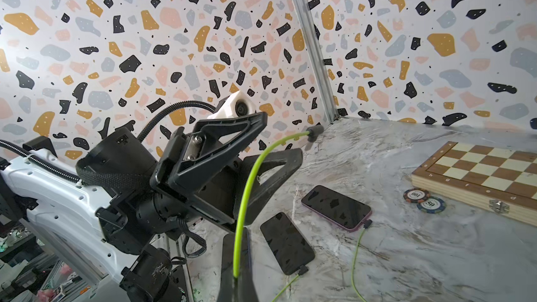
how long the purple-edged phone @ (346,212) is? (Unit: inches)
5.7
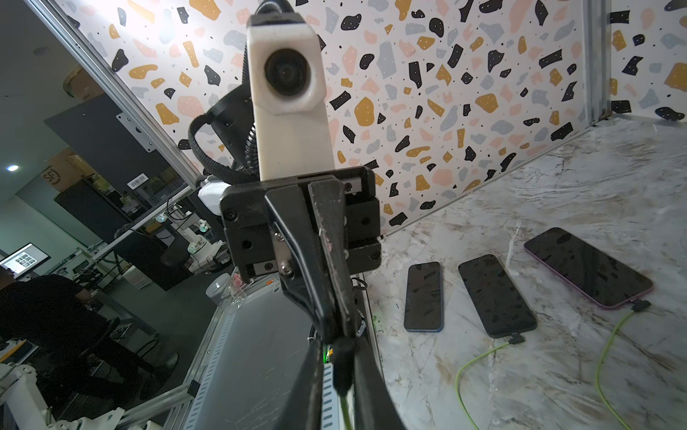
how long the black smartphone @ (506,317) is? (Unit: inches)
5.5
